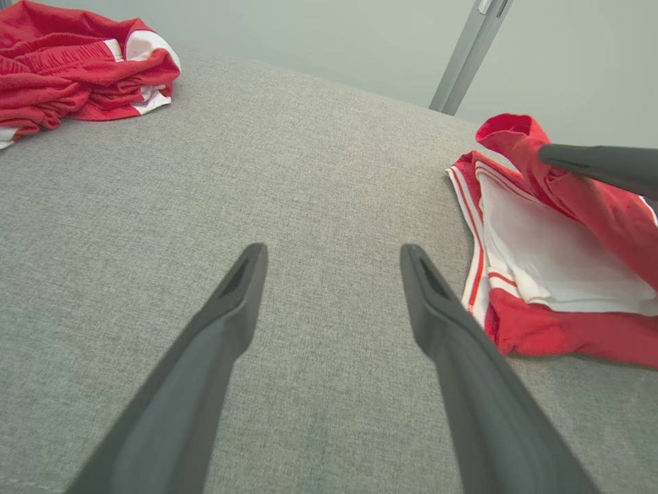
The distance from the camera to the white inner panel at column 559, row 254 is 0.23 m.
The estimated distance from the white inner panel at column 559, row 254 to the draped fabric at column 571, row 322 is 0.05 m.
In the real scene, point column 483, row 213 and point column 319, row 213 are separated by 0.13 m, point to point.
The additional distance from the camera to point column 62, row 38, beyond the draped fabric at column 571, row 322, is 0.07 m.
